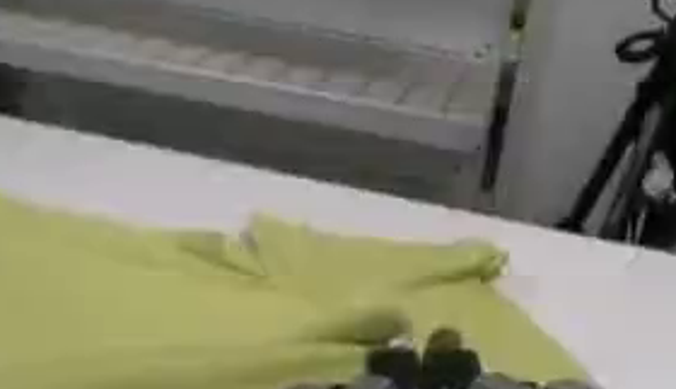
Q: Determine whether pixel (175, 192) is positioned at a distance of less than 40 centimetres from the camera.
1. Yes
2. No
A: 2. No
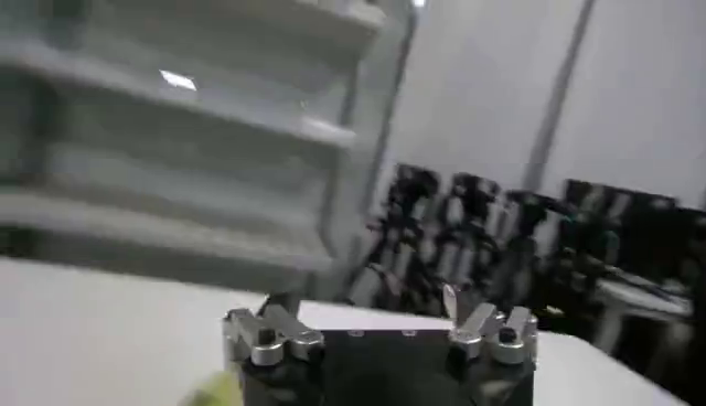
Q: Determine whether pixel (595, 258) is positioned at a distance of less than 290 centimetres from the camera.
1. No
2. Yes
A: 2. Yes
